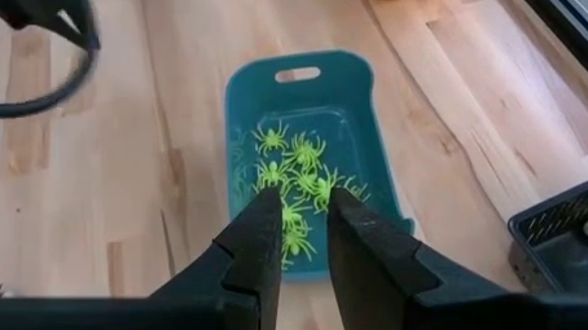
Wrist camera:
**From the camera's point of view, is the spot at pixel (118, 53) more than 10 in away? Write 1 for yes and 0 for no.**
1

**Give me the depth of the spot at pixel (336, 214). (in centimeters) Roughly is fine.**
9

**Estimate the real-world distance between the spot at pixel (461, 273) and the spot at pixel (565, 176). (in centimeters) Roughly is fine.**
29

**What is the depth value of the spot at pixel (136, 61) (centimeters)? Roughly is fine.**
39

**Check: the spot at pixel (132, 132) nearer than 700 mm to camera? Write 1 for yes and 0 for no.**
1

